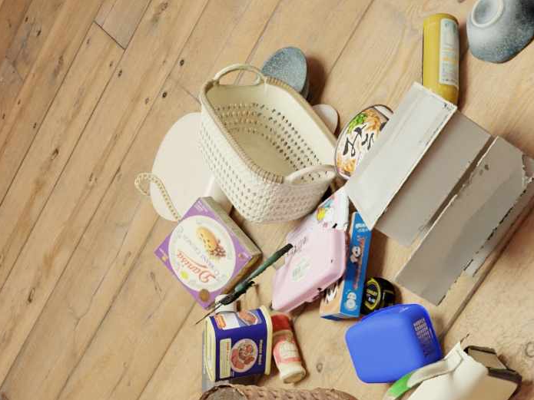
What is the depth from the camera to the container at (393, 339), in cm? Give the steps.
Edges: (351, 358), (434, 329)
Physical size across the view ≈ 11.7 cm
Size in the image = sqrt((434 - 351)^2 + (358 - 329)^2) = 88 px
Focal length ≈ 710 px
Distance from the camera = focal length * physical size / size in the image = 710 * 11.7 / 88 = 94.4 cm
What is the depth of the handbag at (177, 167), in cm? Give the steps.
Edges: (194, 112), (228, 214)
Physical size across the view ≈ 20.3 cm
Size in the image = sqrt((228 - 194)^2 + (214 - 112)^2) = 108 px
Distance from the camera = focal length * physical size / size in the image = 710 * 20.3 / 108 = 133.5 cm
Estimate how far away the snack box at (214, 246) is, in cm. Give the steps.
Edges: (179, 220), (235, 282)
Physical size across the view ≈ 14.8 cm
Size in the image = sqrt((235 - 179)^2 + (282 - 220)^2) = 84 px
Distance from the camera = focal length * physical size / size in the image = 710 * 14.8 / 84 = 125.1 cm
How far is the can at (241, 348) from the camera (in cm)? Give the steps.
Edges: (235, 311), (235, 378)
Physical size across the view ≈ 10.4 cm
Size in the image = 378 - 311 = 67 px
Distance from the camera = focal length * physical size / size in the image = 710 * 10.4 / 67 = 110.2 cm
